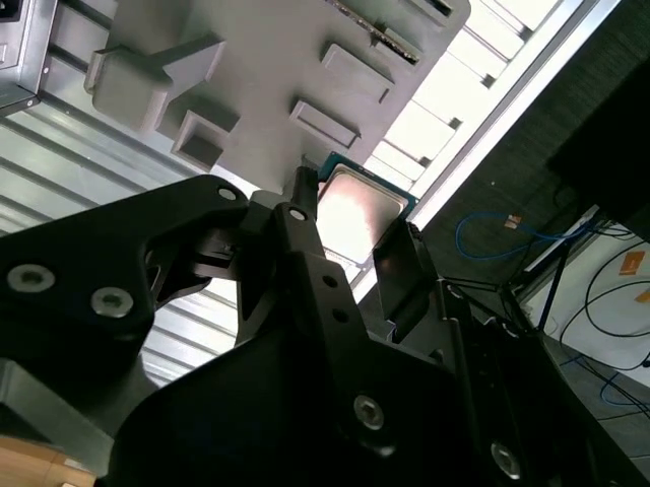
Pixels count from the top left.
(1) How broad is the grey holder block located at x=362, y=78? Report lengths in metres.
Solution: 0.019 meters
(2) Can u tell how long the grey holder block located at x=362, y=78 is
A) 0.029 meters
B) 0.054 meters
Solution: B)
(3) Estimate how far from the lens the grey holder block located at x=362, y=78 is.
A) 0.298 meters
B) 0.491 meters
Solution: A)
